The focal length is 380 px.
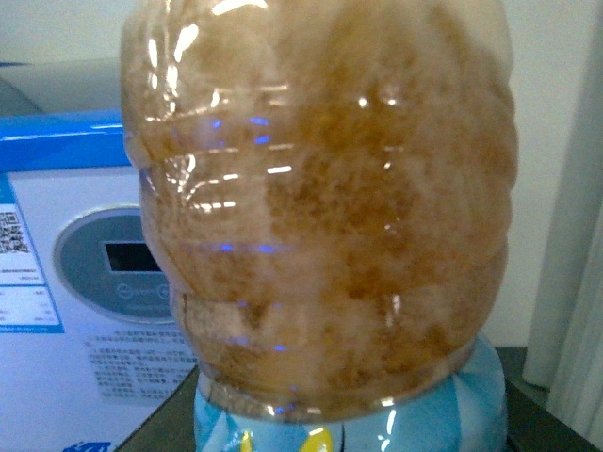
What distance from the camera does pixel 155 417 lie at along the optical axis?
70mm
